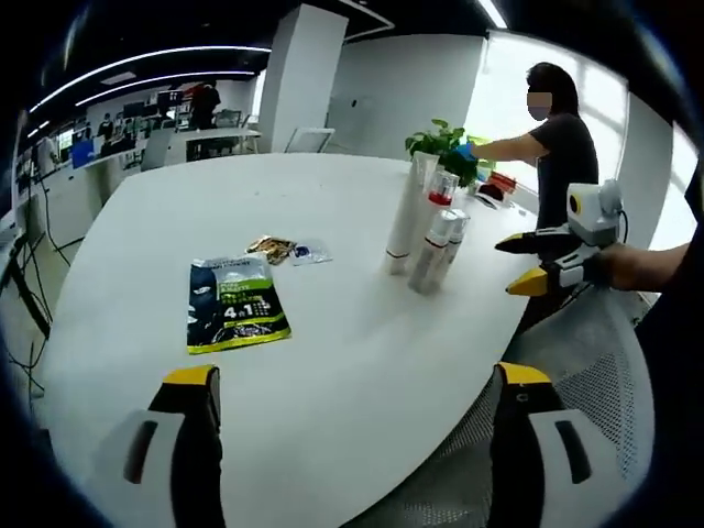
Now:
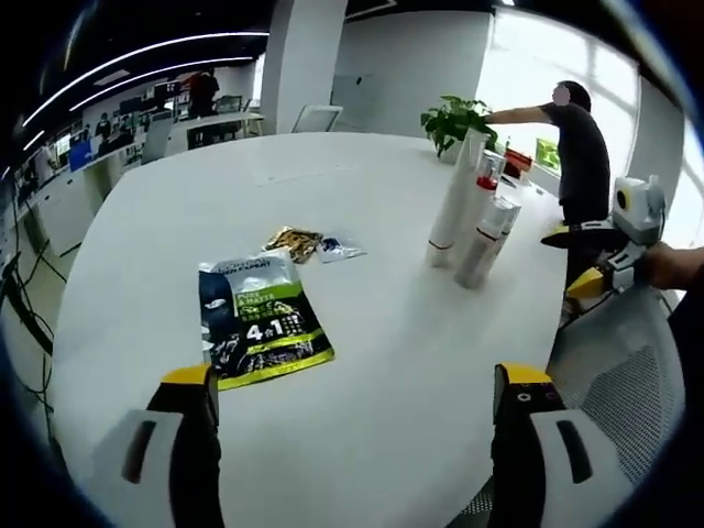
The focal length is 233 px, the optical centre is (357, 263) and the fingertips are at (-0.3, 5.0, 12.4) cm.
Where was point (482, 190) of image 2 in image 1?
[435, 205]
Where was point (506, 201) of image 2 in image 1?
[451, 213]
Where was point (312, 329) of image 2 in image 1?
[276, 313]
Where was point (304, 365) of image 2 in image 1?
[266, 339]
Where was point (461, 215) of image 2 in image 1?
[414, 227]
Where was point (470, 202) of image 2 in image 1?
[421, 216]
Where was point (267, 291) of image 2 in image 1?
[244, 283]
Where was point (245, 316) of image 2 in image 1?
[225, 300]
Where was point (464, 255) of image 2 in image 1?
[416, 263]
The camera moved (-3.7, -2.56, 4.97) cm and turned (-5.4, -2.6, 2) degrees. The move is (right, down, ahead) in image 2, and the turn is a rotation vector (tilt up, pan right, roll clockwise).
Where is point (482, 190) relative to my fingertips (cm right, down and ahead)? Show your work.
Match in image 1: (435, 205)
Lens distortion: too large to triangulate
Estimated depth: about 26.5 cm
Right of the camera: about 16.5 cm
Down from the camera: about -9.6 cm
Offset = (right, down, depth) - fingertips = (16.5, -9.6, 26.5) - (-0.3, 5.0, 12.4) = (16.8, -14.6, 14.1) cm
Is that point where the fingertips would close? no
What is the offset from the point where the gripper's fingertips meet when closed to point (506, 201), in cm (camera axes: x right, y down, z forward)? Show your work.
Match in image 1: (451, 213)
Lens distortion: too large to triangulate
Estimated depth: about 22.9 cm
Right of the camera: about 17.7 cm
Down from the camera: about -7.3 cm
Offset = (right, down, depth) - fingertips = (17.7, -7.3, 22.9) - (-0.3, 5.0, 12.4) = (18.0, -12.3, 10.5) cm
Is that point where the fingertips would close? no
